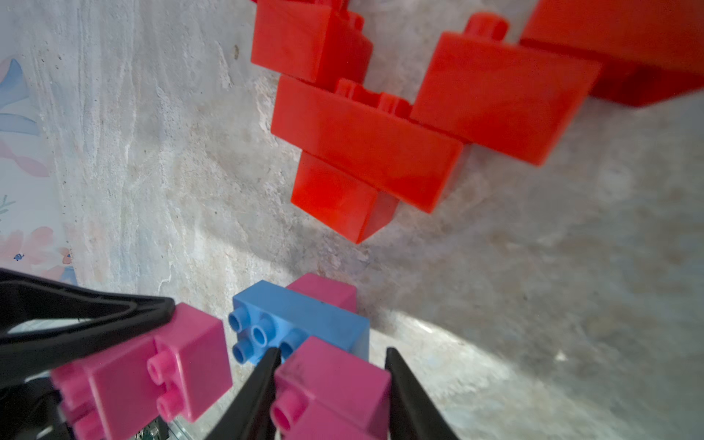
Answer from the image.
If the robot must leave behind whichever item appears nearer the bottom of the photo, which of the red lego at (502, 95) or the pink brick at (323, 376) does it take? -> the red lego
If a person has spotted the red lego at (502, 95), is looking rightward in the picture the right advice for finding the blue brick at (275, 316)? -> no
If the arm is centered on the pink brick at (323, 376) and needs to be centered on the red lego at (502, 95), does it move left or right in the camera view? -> right
